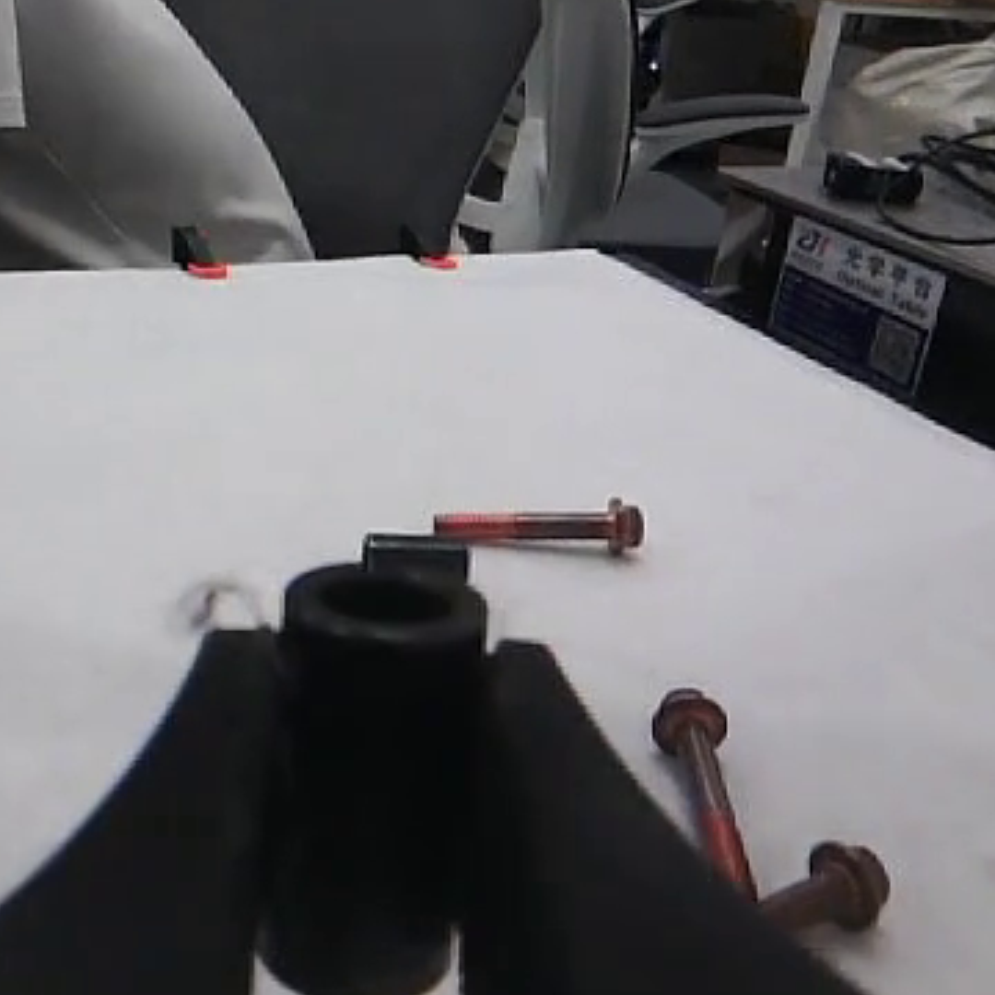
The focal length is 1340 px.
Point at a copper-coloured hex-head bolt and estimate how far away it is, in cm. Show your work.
Location: (847, 888)
Endpoints: (811, 876), (863, 928)
Size in pixels = √((863 - 811)² + (928 - 876)²) = 74 px
Physical size ≈ 1.7 cm
Distance = focal length · physical size / size in pixels = 1340 · 1.7 / 74 = 30.8 cm
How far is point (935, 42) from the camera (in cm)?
345.3
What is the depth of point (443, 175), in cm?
120.7
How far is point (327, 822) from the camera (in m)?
0.106
